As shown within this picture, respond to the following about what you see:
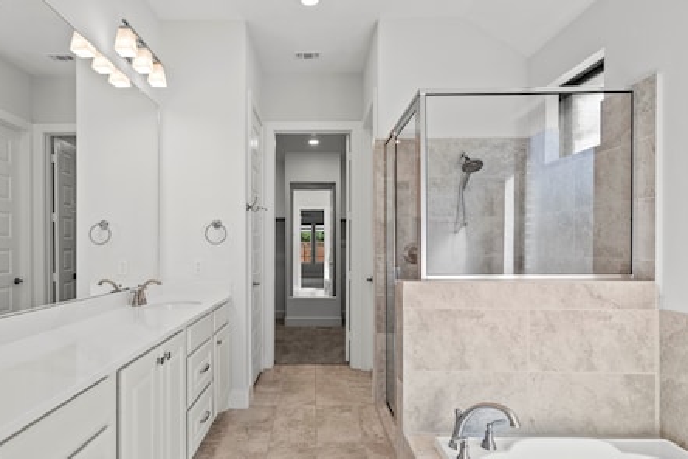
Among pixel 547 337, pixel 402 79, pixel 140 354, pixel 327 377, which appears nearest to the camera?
pixel 140 354

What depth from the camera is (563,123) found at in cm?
241

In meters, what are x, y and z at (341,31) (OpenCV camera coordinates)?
(-0.03, -1.44, 3.45)

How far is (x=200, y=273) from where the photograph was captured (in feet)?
10.4

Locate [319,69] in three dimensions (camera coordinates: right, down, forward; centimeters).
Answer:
(-22, -139, 409)

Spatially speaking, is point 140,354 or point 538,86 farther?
point 538,86

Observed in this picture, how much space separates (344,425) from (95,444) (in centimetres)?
195

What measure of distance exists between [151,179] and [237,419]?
1.68 metres

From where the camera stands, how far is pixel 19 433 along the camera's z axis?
0.90m

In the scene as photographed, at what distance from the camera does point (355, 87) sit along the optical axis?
4214mm

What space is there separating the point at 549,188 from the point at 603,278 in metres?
0.51

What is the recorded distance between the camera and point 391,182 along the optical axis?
10.5 ft

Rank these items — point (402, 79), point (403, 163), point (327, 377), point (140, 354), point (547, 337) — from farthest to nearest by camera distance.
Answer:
point (327, 377) → point (402, 79) → point (403, 163) → point (547, 337) → point (140, 354)

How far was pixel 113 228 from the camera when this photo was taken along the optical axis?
2.42 m

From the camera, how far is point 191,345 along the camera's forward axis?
2.18 meters

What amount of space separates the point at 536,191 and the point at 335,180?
4194mm

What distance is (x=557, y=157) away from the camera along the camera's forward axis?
8.03 feet

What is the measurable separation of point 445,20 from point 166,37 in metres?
1.94

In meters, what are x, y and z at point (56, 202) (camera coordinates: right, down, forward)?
(-1.20, -0.11, 1.85)

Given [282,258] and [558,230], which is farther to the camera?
[282,258]

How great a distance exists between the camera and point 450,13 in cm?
325

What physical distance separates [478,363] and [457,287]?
1.11ft

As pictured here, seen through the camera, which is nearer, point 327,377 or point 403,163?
point 403,163
